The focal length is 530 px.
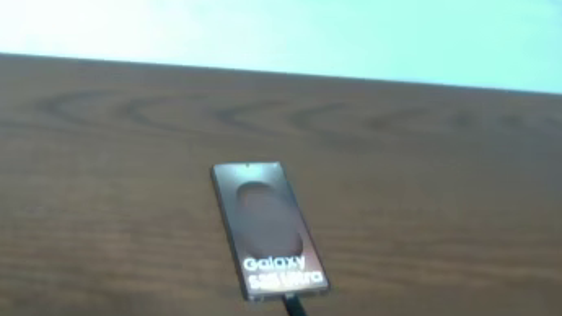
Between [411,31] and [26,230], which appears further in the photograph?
[411,31]

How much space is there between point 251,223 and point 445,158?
292mm

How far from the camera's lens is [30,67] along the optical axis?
603 mm

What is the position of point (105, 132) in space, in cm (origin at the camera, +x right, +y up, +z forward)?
(-18.7, 2.7, 55.1)

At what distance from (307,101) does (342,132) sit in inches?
2.63

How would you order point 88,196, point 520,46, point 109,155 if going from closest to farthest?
point 88,196, point 109,155, point 520,46

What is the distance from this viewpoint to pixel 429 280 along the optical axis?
0.506m

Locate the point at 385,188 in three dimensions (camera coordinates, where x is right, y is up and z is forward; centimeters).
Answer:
(11.3, -3.4, 59.4)

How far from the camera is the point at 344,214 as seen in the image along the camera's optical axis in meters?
0.547

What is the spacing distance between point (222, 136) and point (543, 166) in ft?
1.377

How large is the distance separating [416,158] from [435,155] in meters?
0.032

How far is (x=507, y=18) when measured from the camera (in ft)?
2.485

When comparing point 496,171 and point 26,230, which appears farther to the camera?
point 496,171

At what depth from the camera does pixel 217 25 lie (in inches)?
25.87

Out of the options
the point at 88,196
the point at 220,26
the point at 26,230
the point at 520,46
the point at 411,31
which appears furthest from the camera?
the point at 520,46

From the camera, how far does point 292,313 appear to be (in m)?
0.434

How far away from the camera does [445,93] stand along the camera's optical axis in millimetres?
794

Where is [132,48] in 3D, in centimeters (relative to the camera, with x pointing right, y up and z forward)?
(-18.4, 13.5, 64.9)

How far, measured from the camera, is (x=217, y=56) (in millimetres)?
687

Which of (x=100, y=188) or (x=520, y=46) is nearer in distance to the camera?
(x=100, y=188)

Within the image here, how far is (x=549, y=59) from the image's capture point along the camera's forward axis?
828 millimetres

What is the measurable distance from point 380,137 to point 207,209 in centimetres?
26.2

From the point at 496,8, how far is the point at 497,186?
0.253 m
